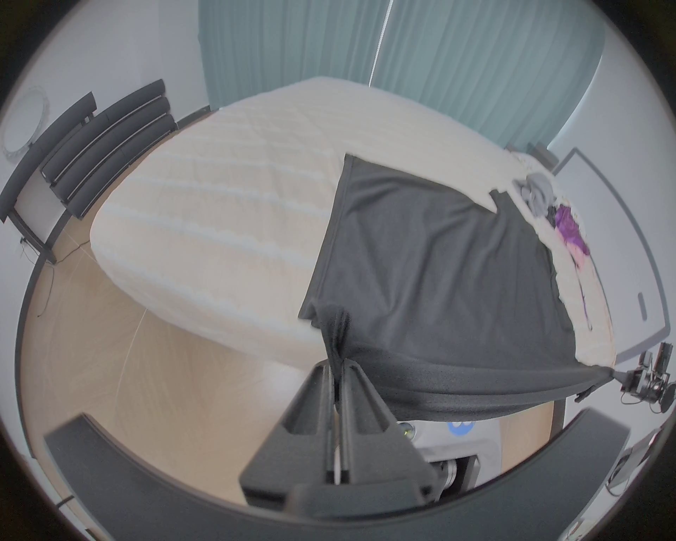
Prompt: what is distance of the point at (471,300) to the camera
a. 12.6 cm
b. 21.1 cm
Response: b.

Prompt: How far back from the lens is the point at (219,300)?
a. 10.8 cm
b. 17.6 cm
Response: b.

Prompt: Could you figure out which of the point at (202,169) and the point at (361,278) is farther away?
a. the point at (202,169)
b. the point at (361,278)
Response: a.

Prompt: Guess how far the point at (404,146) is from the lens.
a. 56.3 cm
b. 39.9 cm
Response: b.

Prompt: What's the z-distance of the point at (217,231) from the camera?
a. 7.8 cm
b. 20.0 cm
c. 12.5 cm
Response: b.

